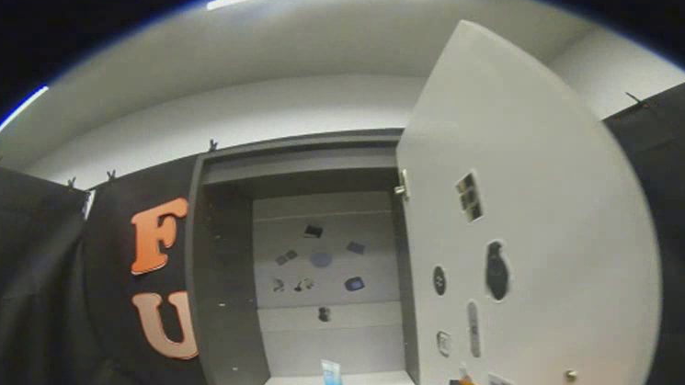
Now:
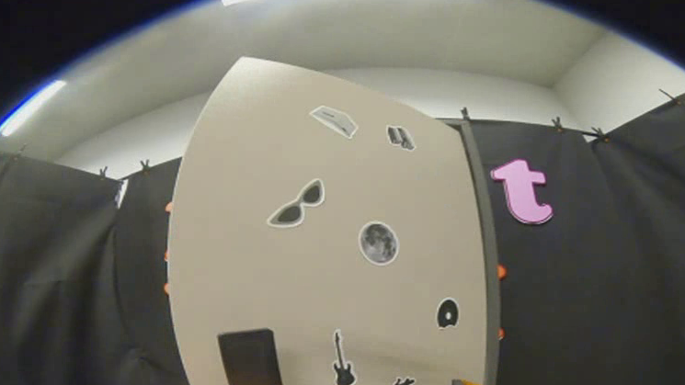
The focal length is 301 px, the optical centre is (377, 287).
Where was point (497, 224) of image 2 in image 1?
hidden
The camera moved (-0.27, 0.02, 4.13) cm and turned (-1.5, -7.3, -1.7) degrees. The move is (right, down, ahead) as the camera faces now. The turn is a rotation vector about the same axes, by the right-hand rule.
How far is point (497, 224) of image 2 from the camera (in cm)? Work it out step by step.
In image 1: hidden, so can't triangulate
Depth by eye ≈ 88.7 cm
